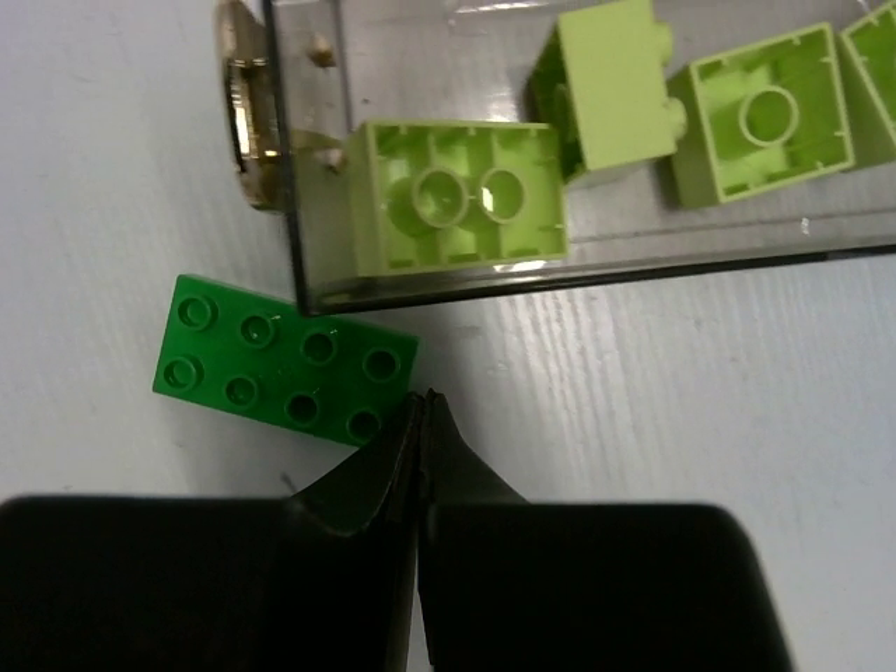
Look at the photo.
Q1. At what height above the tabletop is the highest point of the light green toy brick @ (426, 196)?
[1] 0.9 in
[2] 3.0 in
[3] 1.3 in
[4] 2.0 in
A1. 3

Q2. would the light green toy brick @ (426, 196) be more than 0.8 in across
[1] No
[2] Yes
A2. 2

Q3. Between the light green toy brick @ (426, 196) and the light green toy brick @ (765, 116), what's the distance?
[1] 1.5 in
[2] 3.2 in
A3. 2

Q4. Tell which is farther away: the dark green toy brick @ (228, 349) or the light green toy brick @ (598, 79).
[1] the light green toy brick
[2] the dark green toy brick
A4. 2

